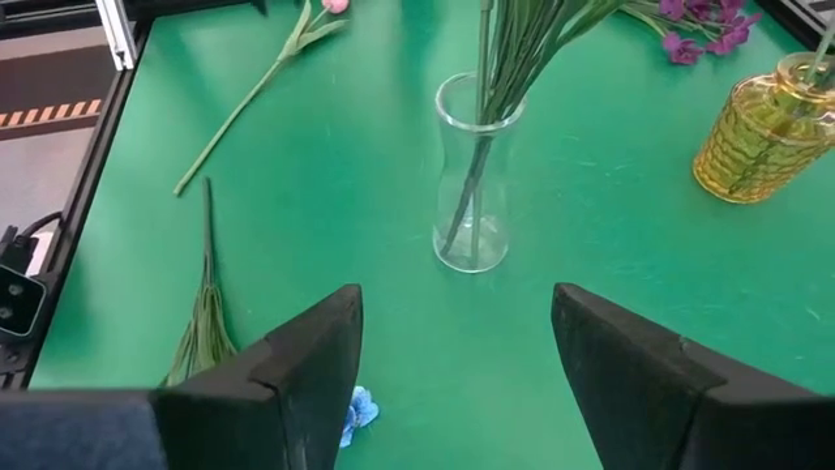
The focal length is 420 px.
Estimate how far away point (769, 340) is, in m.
0.278
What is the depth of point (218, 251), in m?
0.348
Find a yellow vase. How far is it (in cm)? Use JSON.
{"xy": [773, 135], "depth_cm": 28.4}
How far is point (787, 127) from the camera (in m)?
0.278
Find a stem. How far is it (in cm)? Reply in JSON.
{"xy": [279, 60], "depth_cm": 46.7}
